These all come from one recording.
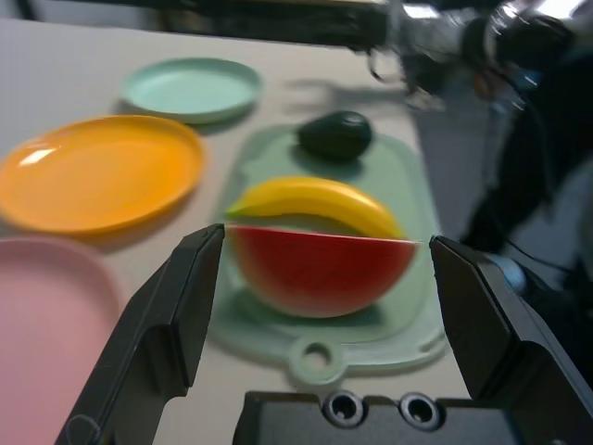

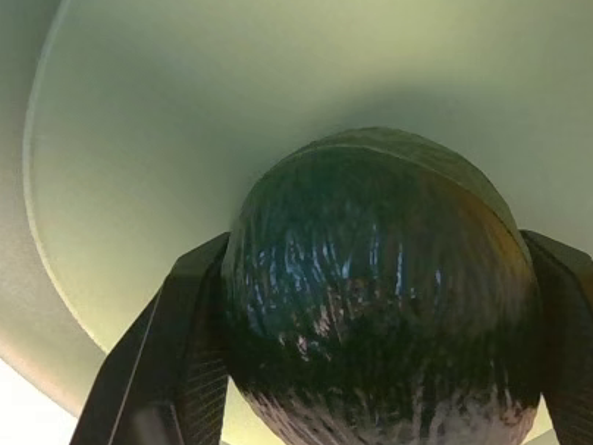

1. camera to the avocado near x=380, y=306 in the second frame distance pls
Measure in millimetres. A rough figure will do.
It's 88 mm away.
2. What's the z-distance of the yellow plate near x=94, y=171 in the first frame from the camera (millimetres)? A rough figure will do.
Looks like 388 mm.
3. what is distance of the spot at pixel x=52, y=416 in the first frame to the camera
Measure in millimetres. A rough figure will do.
Approximately 213 mm.
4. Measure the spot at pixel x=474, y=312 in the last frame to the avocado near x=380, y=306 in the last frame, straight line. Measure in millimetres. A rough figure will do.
My estimate is 15 mm.
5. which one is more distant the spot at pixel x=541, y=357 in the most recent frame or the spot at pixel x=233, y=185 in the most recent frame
The spot at pixel x=233, y=185 in the most recent frame is the more distant one.
